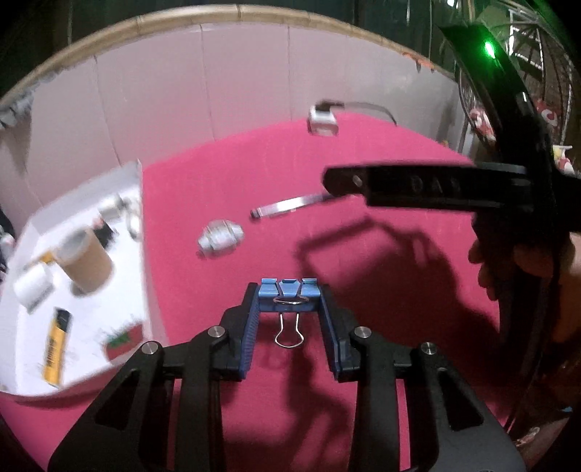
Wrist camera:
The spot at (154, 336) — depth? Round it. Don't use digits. eleven centimetres
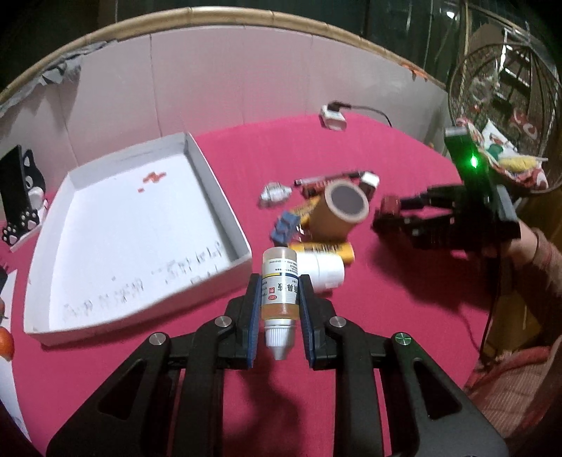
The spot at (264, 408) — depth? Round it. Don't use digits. twelve centimetres
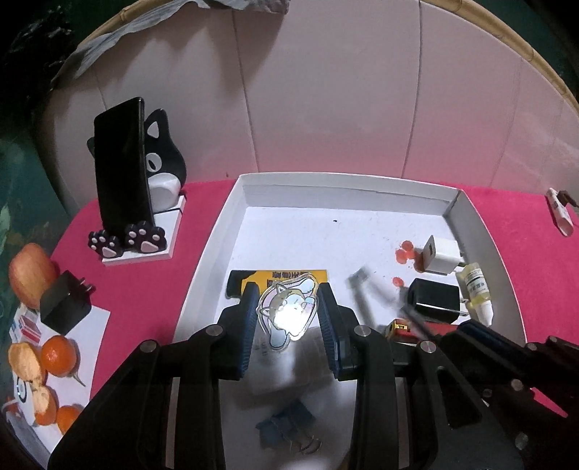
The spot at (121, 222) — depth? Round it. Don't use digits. eighteen centimetres
